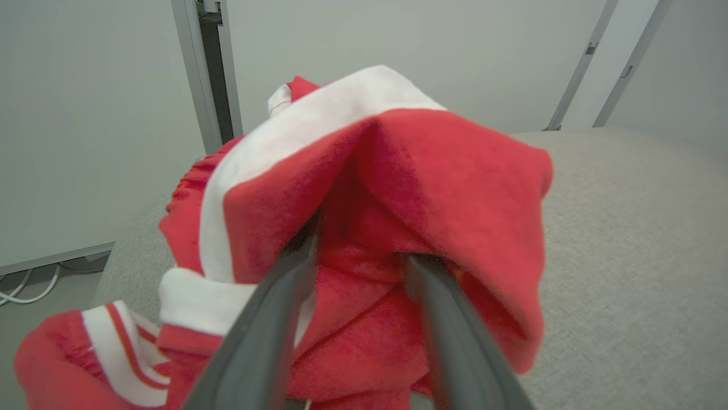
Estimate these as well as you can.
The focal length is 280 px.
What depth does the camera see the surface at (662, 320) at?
6.9 in or so.
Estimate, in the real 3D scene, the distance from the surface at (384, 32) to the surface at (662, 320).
It's about 23.6 in.
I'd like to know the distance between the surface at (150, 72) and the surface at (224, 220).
The distance is about 19.8 in.
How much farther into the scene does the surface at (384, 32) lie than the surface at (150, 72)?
Depth difference is 5.2 in.
